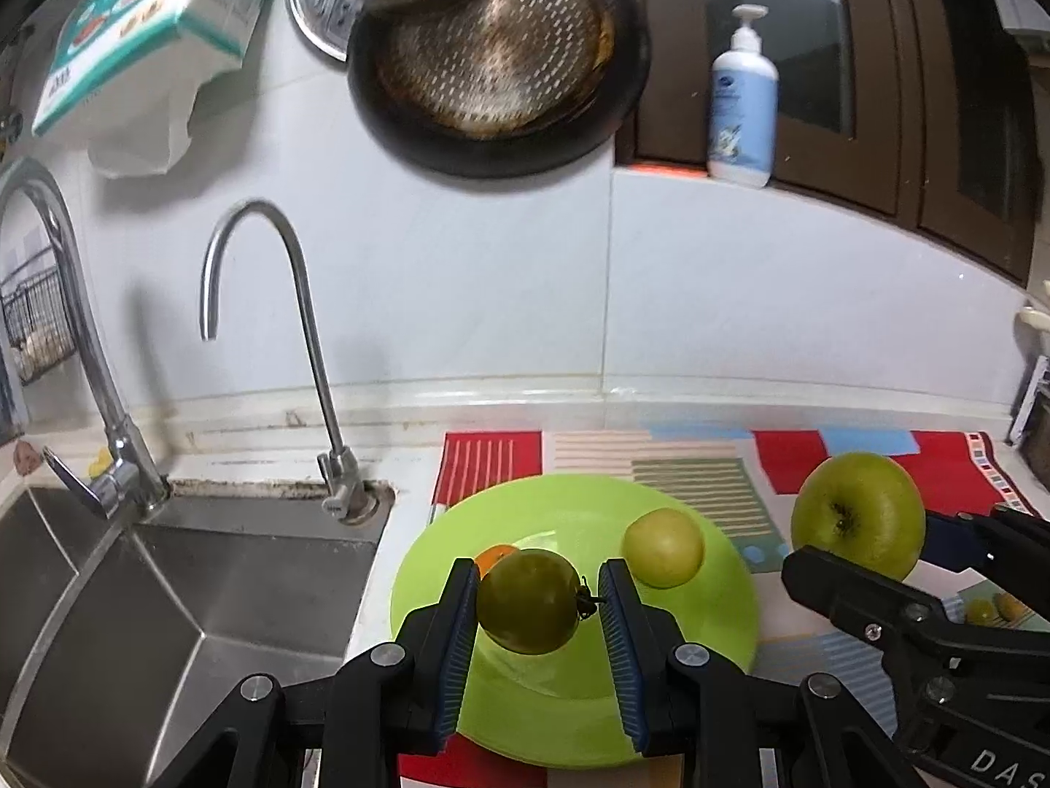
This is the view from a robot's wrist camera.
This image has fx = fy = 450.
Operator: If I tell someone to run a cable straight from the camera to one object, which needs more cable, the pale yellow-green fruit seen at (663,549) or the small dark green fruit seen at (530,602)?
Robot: the pale yellow-green fruit
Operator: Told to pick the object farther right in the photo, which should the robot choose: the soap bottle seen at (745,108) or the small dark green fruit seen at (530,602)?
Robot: the soap bottle
